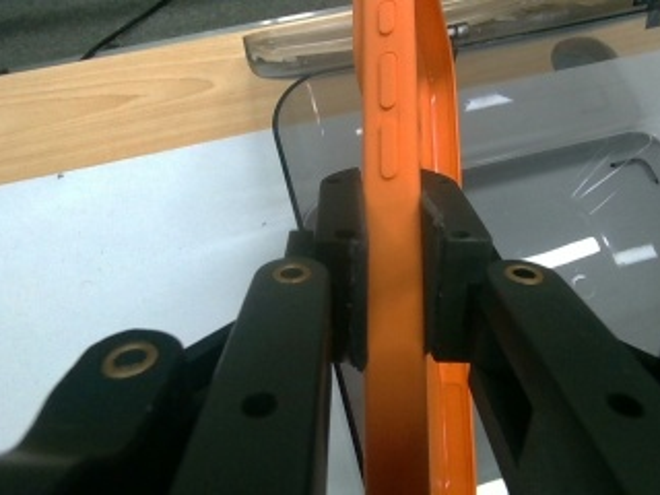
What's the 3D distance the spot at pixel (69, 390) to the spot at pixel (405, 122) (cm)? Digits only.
7.9

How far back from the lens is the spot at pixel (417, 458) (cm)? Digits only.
8.3

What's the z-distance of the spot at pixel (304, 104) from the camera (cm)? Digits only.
16.5

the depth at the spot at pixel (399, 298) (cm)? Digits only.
9.0

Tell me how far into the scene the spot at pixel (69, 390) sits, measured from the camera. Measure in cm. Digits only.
5.8

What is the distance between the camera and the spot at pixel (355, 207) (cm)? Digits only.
9.5

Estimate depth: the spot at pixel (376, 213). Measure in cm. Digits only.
9.5

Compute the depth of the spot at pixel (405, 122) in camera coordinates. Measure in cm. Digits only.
9.9

